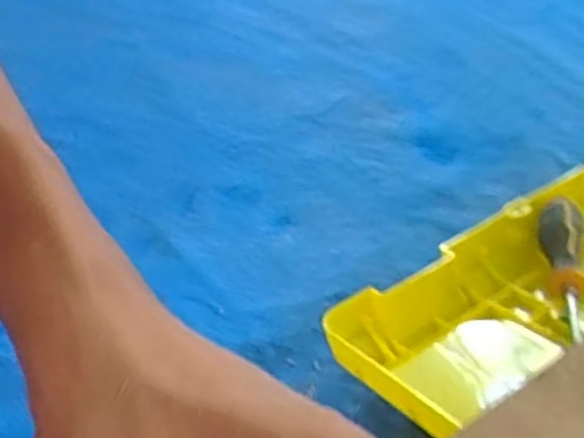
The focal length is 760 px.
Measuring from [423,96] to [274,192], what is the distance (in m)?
0.224

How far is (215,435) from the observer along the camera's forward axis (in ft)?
0.588

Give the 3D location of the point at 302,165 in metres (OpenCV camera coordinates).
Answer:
(0.010, -0.052, 0.732)

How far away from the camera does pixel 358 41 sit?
0.887 meters

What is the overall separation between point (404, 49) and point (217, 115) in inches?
9.91

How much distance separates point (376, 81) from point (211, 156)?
0.215m

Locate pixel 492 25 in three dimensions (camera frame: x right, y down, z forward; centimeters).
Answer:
(24.8, -23.9, 94.5)

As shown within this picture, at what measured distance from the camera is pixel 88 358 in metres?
0.182

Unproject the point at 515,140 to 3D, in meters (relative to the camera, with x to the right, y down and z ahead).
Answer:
(0.228, -0.080, 0.779)

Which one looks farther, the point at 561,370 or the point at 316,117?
the point at 316,117

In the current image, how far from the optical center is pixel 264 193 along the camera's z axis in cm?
69.2

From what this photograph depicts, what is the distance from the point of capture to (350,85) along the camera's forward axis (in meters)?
0.823

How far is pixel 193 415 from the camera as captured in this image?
179 mm

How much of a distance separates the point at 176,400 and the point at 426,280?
1.349 feet

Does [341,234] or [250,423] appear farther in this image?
[341,234]

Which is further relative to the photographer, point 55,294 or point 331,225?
point 331,225

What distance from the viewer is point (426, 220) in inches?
27.24

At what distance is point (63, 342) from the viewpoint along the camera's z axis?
0.185 metres

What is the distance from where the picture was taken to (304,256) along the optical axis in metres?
0.652

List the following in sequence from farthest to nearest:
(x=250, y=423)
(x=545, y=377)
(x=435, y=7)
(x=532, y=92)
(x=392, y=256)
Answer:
(x=435, y=7) → (x=532, y=92) → (x=392, y=256) → (x=545, y=377) → (x=250, y=423)

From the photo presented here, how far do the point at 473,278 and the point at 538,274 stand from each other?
0.057m

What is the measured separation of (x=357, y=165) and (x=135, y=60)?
1.019 ft

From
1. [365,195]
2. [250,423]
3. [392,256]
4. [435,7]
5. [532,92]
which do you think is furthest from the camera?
[435,7]
